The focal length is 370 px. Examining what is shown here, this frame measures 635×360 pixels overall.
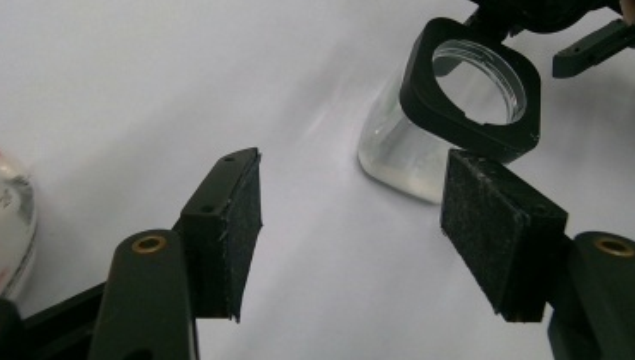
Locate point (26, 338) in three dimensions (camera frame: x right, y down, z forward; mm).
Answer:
(-46, 25, 59)

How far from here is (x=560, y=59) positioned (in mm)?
224

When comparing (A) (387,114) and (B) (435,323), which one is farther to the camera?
(A) (387,114)

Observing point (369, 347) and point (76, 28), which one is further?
point (76, 28)

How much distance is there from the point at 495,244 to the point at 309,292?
0.472 ft

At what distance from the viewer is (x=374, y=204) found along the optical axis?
0.794 ft

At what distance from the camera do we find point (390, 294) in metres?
0.220

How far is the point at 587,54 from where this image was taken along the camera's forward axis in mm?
220

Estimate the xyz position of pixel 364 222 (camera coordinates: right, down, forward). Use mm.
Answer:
(30, 26, 235)

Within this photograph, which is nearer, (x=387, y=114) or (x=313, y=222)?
(x=313, y=222)

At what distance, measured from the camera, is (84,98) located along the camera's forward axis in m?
0.220

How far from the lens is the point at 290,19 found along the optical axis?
0.289m

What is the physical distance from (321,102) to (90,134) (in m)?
0.147

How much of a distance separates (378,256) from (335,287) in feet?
0.111

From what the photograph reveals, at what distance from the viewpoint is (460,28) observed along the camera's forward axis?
20.8 cm

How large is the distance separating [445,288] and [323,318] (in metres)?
0.080

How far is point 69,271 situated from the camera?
182 mm

